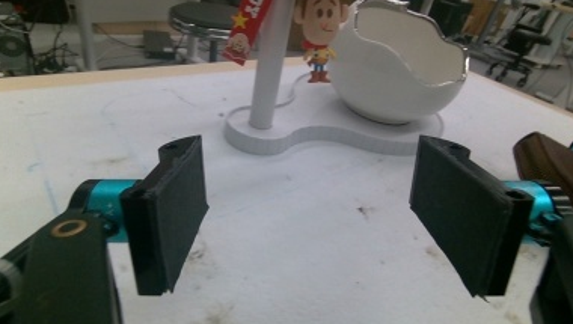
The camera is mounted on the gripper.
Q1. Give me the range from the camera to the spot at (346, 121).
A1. 31.5 centimeters

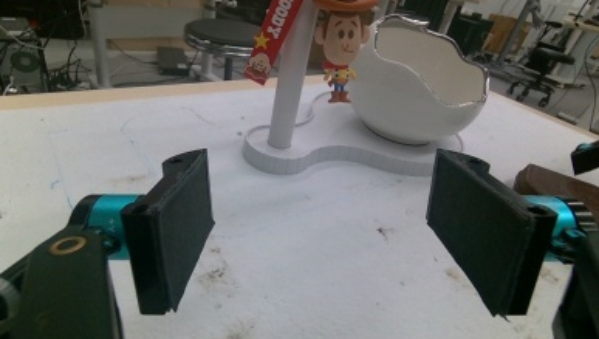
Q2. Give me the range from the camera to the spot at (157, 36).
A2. 204.7 centimeters

